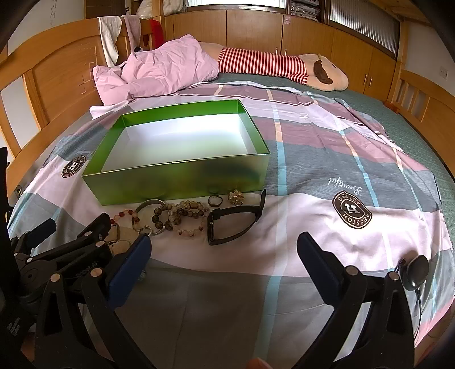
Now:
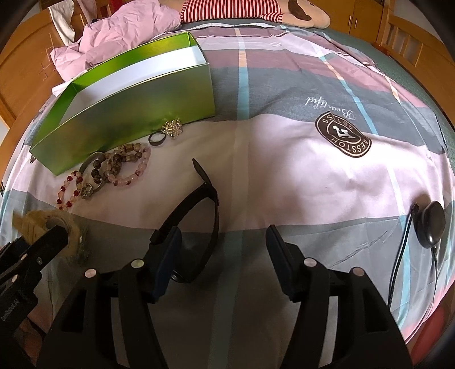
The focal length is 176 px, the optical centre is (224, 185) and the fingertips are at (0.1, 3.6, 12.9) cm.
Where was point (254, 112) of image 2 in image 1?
[290, 190]
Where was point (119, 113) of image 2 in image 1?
[180, 173]
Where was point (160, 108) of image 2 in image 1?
[220, 177]
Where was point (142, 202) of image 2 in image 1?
[206, 254]
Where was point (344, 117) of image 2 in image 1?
[354, 194]
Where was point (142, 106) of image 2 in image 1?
[204, 172]
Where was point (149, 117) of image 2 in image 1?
[208, 181]
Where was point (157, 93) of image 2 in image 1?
[220, 166]
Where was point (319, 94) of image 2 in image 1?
[338, 174]
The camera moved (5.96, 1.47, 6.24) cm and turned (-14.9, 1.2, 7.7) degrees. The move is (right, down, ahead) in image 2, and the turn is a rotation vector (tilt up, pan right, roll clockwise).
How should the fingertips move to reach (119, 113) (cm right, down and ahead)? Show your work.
Match in image 1: (180, 173)
Lens distortion: too large to triangulate
Depth by eye ~ 15.5 cm
Right of the camera ~ -11.5 cm
Down from the camera ~ -7.8 cm
From the fingertips = (right, down, depth) - fingertips = (-11.5, -7.8, 15.5) - (0.1, 3.6, 12.9) = (-11.6, -11.4, 2.6) cm
Between the fingers? no
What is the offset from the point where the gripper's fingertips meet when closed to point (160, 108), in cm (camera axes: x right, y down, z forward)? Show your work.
Match in image 1: (220, 177)
Lens distortion: too large to triangulate
Depth by eye ~ 16.9 cm
Right of the camera ~ -7.0 cm
Down from the camera ~ -8.4 cm
From the fingertips = (right, down, depth) - fingertips = (-7.0, -8.4, 16.9) - (0.1, 3.6, 12.9) = (-7.1, -12.0, 4.0) cm
Between the fingers? no
